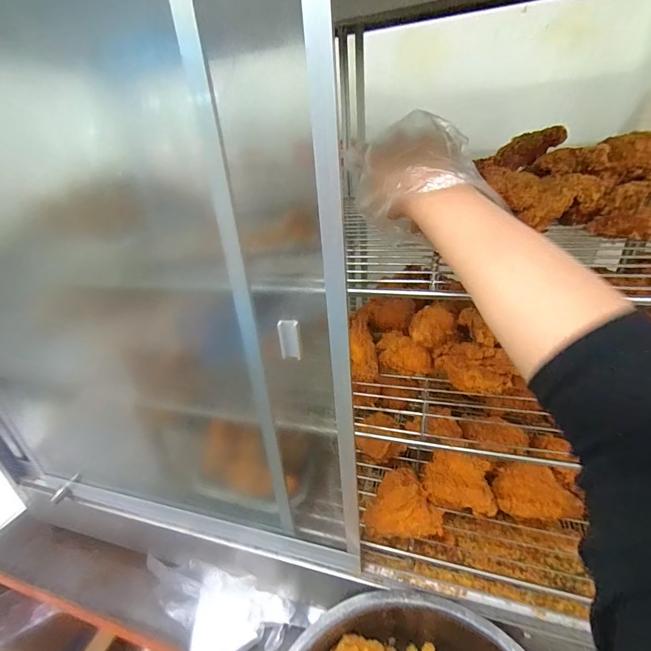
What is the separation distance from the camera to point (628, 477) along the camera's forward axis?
17.4 cm

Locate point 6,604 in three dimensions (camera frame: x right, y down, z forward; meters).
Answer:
(-1.260, 1.103, 1.356)

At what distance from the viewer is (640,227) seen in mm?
364

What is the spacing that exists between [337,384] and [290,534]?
295mm

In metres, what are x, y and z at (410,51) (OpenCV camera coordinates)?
(0.201, -0.652, 0.893)

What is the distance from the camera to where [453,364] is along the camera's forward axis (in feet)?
1.544

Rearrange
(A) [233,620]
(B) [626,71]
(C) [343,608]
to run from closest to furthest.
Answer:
(C) [343,608], (A) [233,620], (B) [626,71]

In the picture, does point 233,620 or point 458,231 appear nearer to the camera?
point 458,231

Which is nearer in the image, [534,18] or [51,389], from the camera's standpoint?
[534,18]

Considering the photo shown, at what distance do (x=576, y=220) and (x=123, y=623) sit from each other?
886 mm

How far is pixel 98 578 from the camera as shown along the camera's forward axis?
0.658m

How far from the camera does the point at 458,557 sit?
19.65 inches

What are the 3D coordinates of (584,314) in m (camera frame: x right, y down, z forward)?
(0.132, -0.005, 0.193)

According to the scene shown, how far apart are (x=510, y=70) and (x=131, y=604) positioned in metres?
1.403

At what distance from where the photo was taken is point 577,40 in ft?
2.725

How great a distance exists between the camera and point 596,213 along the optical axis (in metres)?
0.415

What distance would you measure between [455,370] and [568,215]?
215mm

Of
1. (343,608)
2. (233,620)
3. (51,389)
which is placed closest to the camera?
(343,608)

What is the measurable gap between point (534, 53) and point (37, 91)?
3.527ft

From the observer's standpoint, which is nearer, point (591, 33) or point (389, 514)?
point (389, 514)

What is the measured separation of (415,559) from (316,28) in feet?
1.883

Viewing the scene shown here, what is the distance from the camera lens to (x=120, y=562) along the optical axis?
0.685 m

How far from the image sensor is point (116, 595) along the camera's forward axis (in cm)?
62.6
